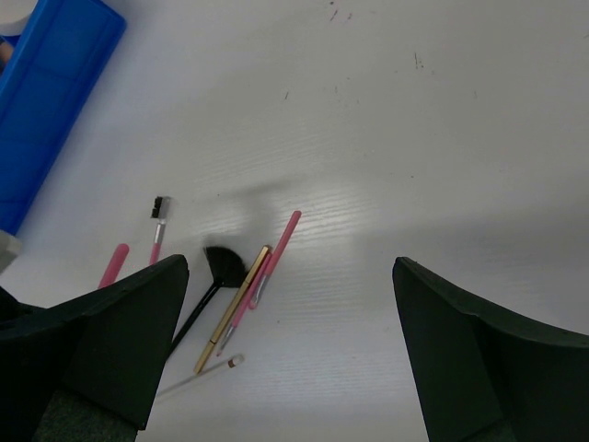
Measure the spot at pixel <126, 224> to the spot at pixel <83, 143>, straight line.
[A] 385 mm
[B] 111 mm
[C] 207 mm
[B]
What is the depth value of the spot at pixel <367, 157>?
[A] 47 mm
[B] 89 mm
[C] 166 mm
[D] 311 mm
[D]
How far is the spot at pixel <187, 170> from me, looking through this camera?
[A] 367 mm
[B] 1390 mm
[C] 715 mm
[A]
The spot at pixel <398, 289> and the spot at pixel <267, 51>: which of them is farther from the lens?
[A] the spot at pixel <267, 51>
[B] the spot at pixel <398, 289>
[A]
